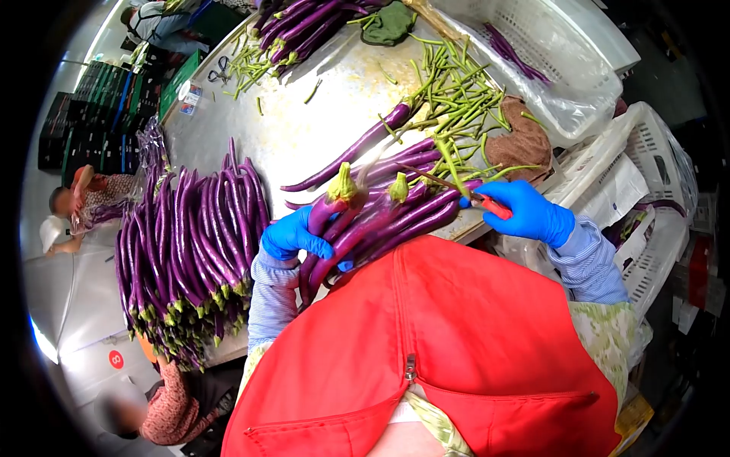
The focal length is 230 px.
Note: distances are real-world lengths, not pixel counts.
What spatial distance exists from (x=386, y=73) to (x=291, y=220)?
405 mm

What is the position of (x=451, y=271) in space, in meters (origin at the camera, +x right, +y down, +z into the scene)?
(0.090, 0.052, 0.268)

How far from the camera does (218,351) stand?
0.68m

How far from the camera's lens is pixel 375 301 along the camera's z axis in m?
0.24

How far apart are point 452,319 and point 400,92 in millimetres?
467

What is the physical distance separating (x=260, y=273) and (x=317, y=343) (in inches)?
6.10

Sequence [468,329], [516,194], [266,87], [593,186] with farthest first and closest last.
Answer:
[266,87] > [593,186] > [516,194] > [468,329]

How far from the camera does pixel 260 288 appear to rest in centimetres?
32.6

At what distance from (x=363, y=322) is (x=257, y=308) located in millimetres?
212

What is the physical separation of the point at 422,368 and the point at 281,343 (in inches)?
7.33

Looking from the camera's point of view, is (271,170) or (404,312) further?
(271,170)

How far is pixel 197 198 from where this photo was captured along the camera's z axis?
50.2 centimetres

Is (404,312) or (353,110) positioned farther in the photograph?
(353,110)

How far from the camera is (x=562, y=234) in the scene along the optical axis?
22.6 cm

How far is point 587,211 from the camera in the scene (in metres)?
0.36

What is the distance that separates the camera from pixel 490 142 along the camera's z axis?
1.319 ft

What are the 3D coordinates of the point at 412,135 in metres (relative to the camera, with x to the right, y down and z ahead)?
(0.076, -0.194, 0.461)

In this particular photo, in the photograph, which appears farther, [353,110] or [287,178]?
[287,178]

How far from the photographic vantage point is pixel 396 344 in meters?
0.18

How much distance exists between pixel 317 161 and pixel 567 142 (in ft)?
2.09

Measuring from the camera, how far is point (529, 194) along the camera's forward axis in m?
0.24

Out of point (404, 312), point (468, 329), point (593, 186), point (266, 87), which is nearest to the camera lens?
point (468, 329)

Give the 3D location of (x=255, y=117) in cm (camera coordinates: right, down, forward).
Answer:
(-34.3, -31.3, 54.2)
